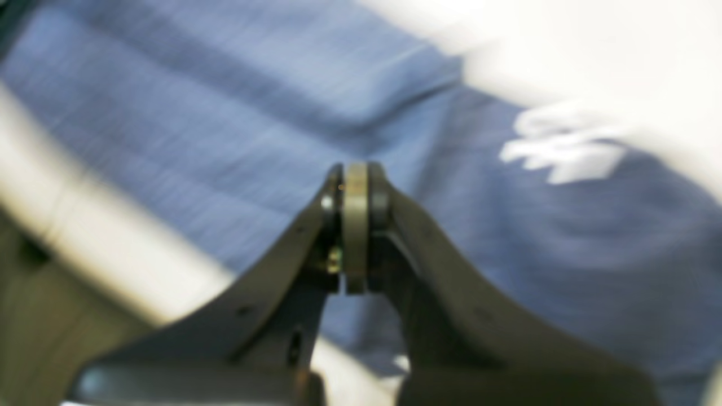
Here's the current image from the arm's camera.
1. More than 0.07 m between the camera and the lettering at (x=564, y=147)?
yes
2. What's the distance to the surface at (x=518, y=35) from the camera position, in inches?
Estimated at 6.9 in.
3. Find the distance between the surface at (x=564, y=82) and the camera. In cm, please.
The depth is 17.3 cm.
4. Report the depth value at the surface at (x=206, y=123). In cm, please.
19.3 cm.
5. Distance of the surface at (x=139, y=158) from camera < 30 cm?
yes
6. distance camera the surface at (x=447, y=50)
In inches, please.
Roughly 7.1 in.
